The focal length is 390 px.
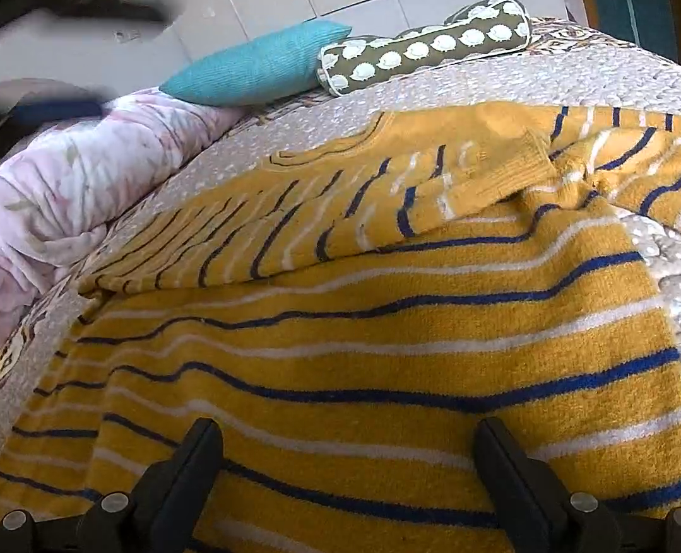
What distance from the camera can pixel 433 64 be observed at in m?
0.628

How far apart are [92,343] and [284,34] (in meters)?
0.728

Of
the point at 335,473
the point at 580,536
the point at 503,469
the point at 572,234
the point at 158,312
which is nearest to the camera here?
the point at 580,536

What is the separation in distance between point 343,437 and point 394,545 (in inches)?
1.68

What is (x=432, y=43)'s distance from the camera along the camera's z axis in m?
0.605

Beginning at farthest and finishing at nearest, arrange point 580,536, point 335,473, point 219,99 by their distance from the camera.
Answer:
point 219,99, point 335,473, point 580,536

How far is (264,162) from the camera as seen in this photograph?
421 mm

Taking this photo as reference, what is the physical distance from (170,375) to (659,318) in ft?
0.709

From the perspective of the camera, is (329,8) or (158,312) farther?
(329,8)

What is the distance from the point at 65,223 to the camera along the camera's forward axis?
550 mm

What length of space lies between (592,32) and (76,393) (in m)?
1.138

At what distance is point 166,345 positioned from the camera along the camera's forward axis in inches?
8.16

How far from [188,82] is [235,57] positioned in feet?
0.375

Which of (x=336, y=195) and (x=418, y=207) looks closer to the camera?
(x=418, y=207)

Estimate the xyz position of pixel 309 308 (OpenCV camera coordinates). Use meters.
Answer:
(-0.015, 0.015, 0.181)

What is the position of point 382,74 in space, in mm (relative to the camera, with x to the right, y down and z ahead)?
(75, -376, 646)

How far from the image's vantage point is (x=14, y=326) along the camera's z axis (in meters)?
0.492

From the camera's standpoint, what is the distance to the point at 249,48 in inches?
28.31

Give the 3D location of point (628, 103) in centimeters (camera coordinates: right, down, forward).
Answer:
(27.1, -17.6, 26.7)

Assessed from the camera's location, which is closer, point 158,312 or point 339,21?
point 158,312

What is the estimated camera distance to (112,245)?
0.508 m

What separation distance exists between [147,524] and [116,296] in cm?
27.5

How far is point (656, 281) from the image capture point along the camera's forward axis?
12.3cm
